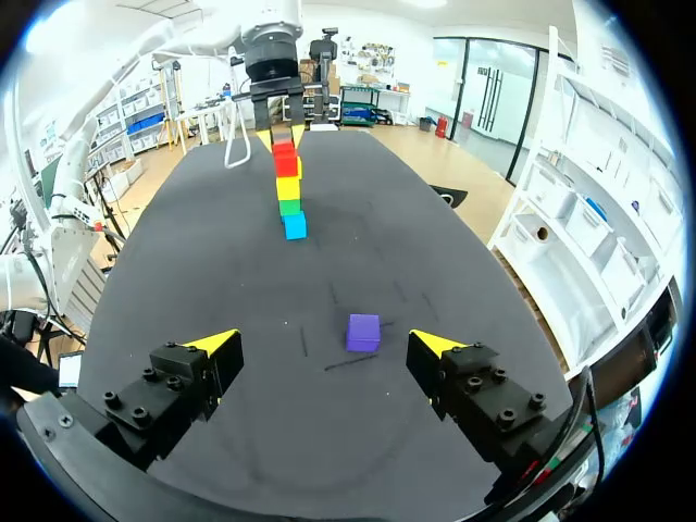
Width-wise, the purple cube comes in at 3.3cm.
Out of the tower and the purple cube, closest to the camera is the purple cube.
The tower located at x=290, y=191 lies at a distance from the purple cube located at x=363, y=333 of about 20.9cm.
